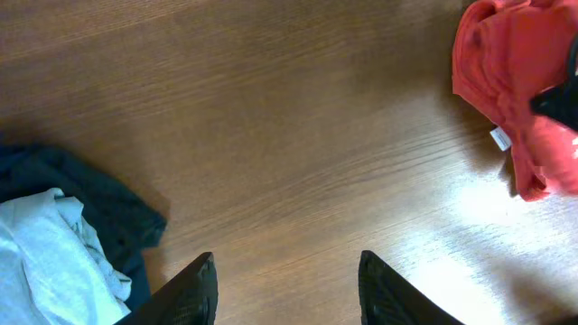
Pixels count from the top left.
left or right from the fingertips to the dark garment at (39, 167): Left
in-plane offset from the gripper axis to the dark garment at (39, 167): 24.0 cm to the left, 5.4 cm down
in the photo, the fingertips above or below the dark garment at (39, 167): Below
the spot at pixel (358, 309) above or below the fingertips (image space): Below
